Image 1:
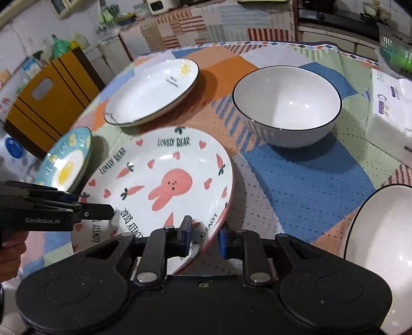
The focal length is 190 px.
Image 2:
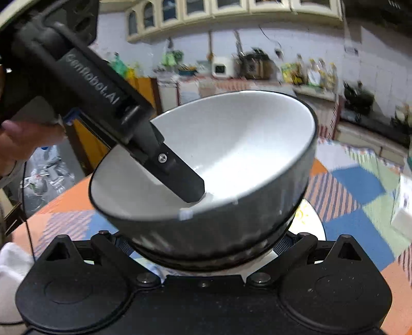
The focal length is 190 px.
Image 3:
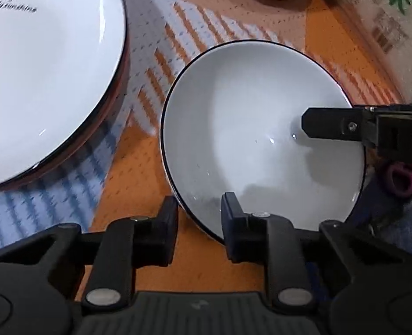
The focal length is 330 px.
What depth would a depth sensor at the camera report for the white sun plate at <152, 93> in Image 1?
Roughly 35.5 cm from the viewpoint.
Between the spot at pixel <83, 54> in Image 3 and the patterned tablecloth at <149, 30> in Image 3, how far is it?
It's about 6.9 cm.
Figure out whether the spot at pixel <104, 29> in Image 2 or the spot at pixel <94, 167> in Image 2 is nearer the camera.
The spot at pixel <94, 167> in Image 2 is nearer.
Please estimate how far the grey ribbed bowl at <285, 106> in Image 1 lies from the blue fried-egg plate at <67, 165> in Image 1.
Around 40.9 cm.
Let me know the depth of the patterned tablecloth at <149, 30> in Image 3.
The camera is 23.6 cm from the patterned tablecloth at <149, 30> in Image 3.
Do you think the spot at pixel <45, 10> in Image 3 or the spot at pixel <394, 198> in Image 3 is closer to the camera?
The spot at pixel <45, 10> in Image 3 is nearer.
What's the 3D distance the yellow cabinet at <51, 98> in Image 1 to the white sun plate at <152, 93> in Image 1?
Approximately 47.4 cm.
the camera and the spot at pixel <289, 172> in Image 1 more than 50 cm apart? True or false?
false
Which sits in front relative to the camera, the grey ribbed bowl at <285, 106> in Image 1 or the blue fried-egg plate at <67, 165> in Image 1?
the grey ribbed bowl
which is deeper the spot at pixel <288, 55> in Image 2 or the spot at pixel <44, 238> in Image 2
The spot at pixel <288, 55> in Image 2.
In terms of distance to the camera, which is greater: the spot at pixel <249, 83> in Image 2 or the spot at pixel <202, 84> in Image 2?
The spot at pixel <202, 84> in Image 2 is farther.
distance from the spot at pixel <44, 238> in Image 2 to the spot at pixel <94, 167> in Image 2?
My estimate is 36.5 cm.
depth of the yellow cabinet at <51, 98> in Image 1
About 48.6 cm.
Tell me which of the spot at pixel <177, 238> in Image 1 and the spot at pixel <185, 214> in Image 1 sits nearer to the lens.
That would be the spot at pixel <177, 238> in Image 1.
